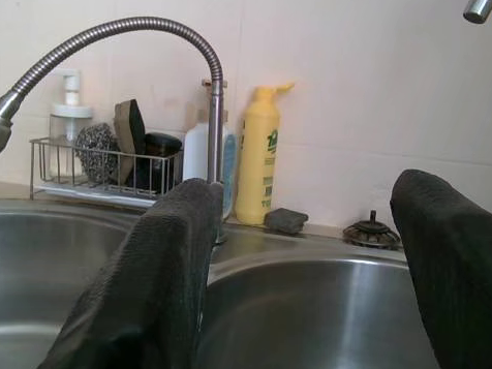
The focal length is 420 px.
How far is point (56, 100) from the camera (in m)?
0.65
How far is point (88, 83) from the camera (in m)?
0.63
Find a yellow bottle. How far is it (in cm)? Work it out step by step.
Position in the image: (254, 182)
Edge pixels: (245, 222), (271, 88)
Size in the image = √((271 - 245)² + (222 - 88)²) = 136 px
True size ≈ 18.5 cm
Depth = focal length × true size / size in the image = 420 × 18.5 / 136 = 57.1 cm
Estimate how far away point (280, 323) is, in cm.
46.1
